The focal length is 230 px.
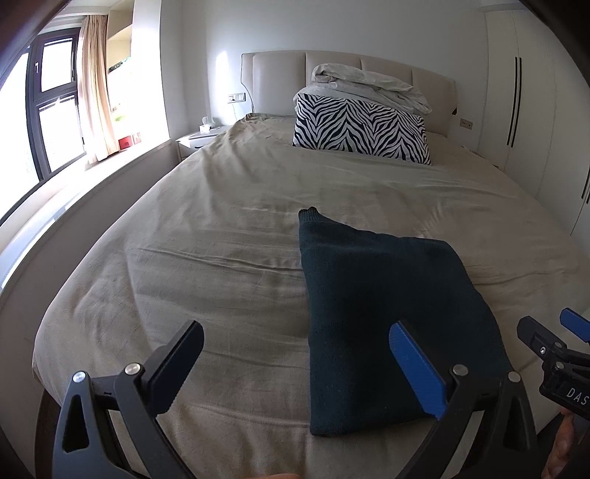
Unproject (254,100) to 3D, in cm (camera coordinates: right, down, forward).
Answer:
(-35.0, -130.5, 155.7)

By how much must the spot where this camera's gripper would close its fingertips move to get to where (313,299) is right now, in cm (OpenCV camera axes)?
(1.9, 1.0, 9.7)

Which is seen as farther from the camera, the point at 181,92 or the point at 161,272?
the point at 181,92

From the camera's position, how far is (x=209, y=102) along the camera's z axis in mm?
1677

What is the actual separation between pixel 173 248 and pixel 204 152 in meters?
0.642

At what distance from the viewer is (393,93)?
0.817m

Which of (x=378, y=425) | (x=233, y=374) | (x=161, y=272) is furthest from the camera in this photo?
(x=161, y=272)

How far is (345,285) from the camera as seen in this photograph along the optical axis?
0.235 metres

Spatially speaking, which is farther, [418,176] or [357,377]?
[418,176]

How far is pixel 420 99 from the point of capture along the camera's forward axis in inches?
31.38

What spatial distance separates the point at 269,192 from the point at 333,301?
1.138 ft

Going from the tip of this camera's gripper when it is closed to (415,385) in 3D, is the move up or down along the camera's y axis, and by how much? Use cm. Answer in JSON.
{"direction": "down", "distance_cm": 2.0}

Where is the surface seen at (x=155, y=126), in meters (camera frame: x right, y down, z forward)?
(-1.268, -1.169, 1.504)

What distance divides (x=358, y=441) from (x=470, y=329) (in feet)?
0.561

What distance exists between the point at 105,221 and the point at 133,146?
3.579 feet

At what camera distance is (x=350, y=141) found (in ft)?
2.609

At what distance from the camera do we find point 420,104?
31.66 inches

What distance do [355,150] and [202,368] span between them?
0.884 meters

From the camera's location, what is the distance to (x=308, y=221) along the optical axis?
0.343 metres

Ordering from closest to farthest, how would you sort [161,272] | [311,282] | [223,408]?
[223,408]
[311,282]
[161,272]

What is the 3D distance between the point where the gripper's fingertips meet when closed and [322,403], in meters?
0.094

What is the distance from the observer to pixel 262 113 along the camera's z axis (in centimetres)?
159.9

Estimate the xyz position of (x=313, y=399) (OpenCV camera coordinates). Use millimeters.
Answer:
(15, 122, 164)

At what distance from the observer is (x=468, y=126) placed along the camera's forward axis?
152.7 cm

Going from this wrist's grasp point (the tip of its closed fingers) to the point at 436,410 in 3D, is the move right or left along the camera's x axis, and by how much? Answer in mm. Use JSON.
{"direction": "right", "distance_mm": 50}

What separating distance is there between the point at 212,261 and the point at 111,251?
0.242 m

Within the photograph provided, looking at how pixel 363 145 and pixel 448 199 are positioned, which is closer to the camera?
pixel 448 199
